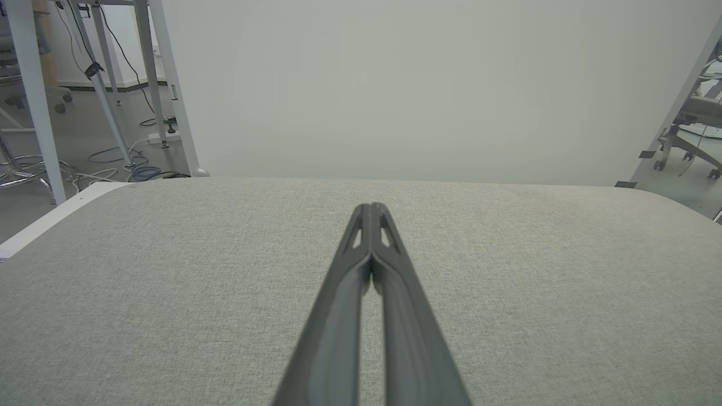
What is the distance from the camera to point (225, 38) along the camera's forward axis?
57.8cm

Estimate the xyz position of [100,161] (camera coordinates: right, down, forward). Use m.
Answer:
(-1.318, -0.162, 1.336)

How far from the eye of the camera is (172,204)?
382 mm

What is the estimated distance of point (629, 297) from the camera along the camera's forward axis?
0.275 m

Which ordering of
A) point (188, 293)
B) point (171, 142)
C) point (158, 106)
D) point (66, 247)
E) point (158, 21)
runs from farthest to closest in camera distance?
point (171, 142) → point (158, 106) → point (158, 21) → point (66, 247) → point (188, 293)

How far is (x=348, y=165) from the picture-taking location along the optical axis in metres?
0.731

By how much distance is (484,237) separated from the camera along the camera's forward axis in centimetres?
34.6

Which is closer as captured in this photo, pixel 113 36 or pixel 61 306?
pixel 61 306

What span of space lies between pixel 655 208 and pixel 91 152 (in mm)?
2231

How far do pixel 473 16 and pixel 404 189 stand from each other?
0.400 metres

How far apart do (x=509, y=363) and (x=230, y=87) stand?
704mm

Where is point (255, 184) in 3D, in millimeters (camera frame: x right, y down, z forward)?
(-172, -15, 446)

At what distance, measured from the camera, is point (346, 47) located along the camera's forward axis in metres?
0.586

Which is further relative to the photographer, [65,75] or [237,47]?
[65,75]

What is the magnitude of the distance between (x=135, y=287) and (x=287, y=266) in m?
0.144

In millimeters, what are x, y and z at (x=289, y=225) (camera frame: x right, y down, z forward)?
(-91, 40, 345)

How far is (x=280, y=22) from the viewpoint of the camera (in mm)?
562

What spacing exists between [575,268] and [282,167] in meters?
0.644

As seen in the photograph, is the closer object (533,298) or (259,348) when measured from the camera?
(259,348)

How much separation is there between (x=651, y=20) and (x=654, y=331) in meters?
0.677

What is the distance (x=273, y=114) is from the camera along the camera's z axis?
0.662 m

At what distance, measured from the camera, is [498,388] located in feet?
0.654

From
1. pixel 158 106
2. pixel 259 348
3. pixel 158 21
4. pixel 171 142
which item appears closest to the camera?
pixel 259 348
